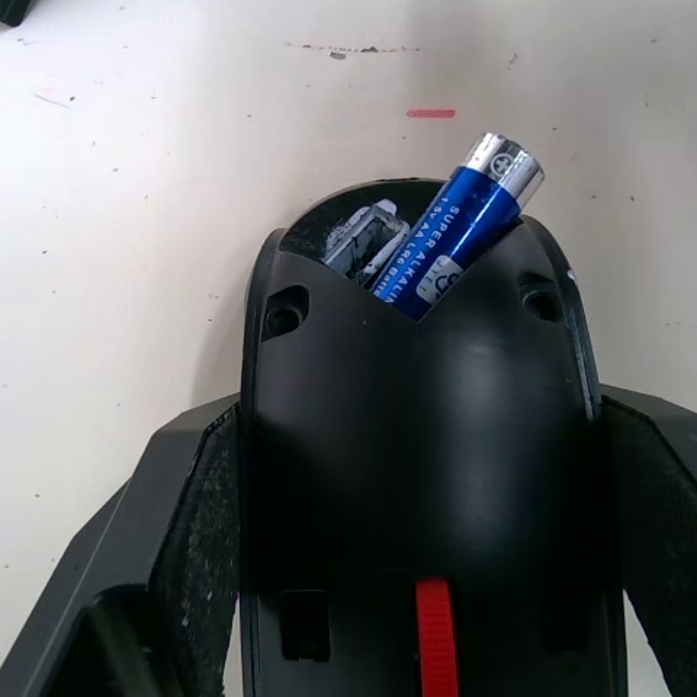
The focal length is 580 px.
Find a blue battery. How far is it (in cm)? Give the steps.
Position in the image: (481, 202)
Edges: (428, 206), (486, 250)
Size in the image = √((486 − 428)² + (250 − 206)²) = 73 px
True size ≈ 1.2 cm
Depth = focal length × true size / size in the image = 580 × 1.2 / 73 = 9.5 cm
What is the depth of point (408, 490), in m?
0.081
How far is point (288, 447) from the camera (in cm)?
8.5
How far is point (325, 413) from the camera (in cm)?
8.6
